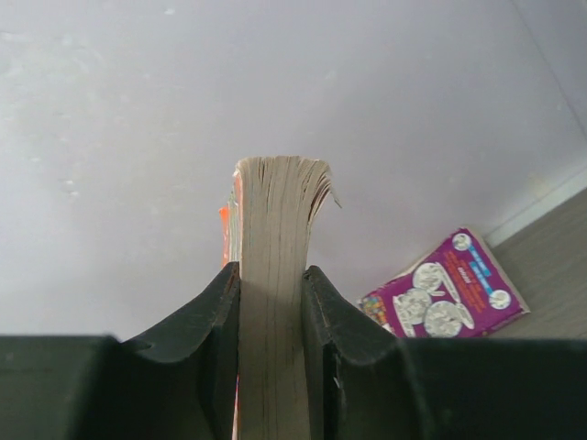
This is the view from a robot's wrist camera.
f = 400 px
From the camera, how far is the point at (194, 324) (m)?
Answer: 0.087 m.
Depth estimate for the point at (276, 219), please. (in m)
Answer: 0.136 m.
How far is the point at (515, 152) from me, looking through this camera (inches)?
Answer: 18.0 in.
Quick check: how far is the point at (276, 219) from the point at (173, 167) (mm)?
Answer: 286 mm.
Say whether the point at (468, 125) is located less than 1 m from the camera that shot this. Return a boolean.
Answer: True
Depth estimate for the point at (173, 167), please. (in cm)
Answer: 39.3 cm.
